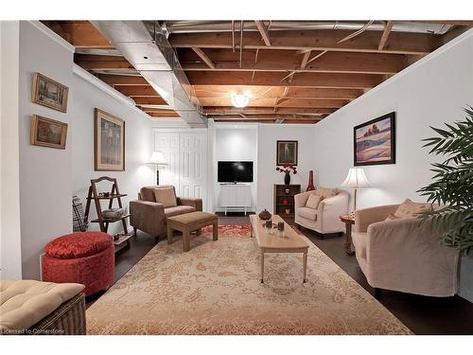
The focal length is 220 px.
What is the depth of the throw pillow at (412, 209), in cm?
225.0
